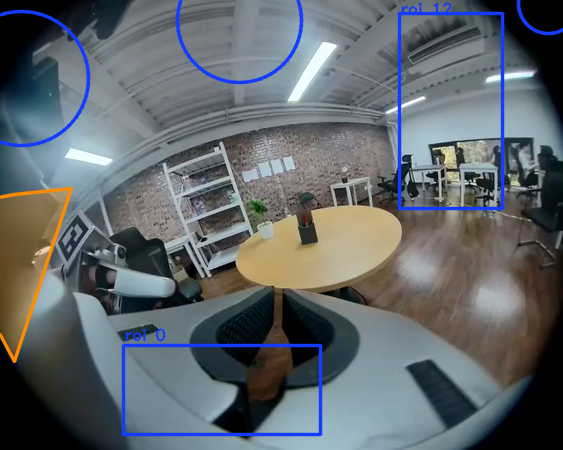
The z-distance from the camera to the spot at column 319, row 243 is 0.61 m.
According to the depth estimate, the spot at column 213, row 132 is 2.12 m from the camera.
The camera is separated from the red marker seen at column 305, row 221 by 0.66 m.
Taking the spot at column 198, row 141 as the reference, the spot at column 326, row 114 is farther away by 0.59 m.
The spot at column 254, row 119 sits 2.29 m from the camera.
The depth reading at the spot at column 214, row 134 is 2.13 m.
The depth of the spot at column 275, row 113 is 2.17 m.
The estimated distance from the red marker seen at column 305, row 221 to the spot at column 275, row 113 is 2.65 m.
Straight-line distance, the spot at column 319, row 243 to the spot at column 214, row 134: 2.79 m.
